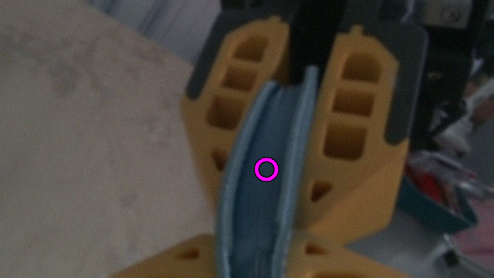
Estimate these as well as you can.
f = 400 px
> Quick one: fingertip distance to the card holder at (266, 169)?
2.3cm.
